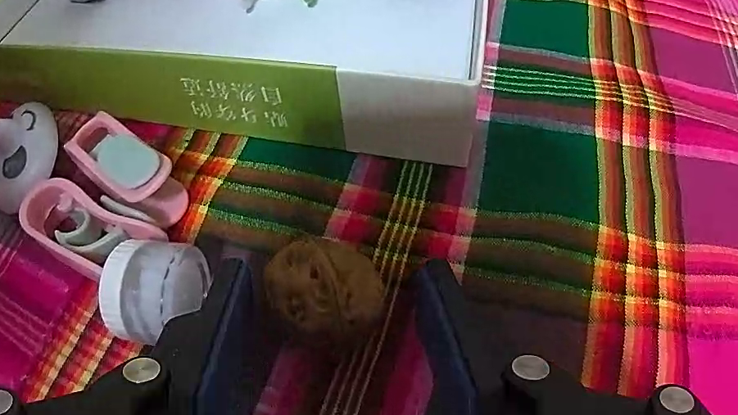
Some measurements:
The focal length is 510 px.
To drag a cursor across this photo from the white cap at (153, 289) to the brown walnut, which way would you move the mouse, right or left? Right
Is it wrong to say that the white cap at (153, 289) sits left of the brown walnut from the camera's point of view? No
